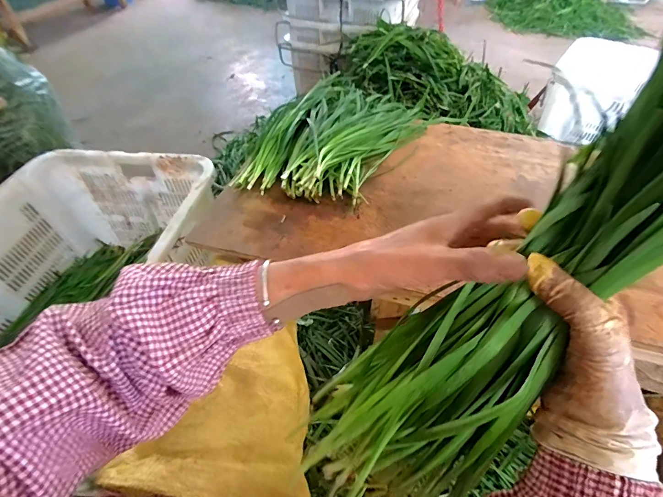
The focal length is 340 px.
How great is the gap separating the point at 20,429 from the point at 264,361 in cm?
25.0

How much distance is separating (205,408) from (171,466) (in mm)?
59

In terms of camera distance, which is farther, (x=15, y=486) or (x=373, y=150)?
(x=373, y=150)

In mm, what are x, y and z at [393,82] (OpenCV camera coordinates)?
(191, -506, 1049)

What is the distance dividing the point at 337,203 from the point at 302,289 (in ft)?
1.094

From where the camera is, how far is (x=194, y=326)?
236 millimetres

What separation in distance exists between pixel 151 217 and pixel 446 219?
0.964 meters

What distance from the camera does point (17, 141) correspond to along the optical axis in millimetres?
1161

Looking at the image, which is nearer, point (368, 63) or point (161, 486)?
point (161, 486)

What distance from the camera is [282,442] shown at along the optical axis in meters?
0.369

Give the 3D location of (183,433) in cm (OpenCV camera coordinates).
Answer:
(-15.7, 19.7, 36.6)

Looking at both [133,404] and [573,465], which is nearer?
[573,465]

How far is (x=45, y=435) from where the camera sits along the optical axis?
0.200 meters

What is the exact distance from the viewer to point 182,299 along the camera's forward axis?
0.240 meters

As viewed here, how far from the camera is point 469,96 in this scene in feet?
3.372

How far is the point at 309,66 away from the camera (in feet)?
4.636

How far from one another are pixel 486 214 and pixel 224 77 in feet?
7.463

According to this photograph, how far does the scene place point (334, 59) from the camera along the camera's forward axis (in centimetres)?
133.9

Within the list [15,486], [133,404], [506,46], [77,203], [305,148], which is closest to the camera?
[15,486]

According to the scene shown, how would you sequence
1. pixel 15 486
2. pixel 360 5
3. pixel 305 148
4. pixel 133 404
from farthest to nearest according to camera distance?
pixel 360 5, pixel 305 148, pixel 133 404, pixel 15 486

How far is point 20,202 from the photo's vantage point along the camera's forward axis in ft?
2.777

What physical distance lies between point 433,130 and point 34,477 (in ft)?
2.426

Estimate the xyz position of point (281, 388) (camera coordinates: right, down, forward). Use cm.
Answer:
(-5.9, 16.5, 40.5)
